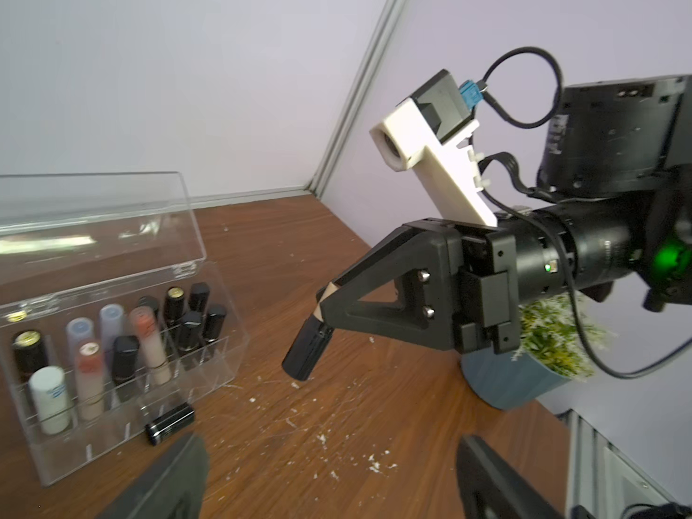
Moving straight along its axis, the tool tip reaches the level of the black lipstick after 3.7 inches.
The lateral offset of the short black tube from the gripper fingertips is 5.9 inches left.
Lining my fingers up with the black lipstick takes a sideways move of 0.5 inches left.
Depth-wise, along the approach, the short black tube lies in front of the fingers by 5.7 inches.
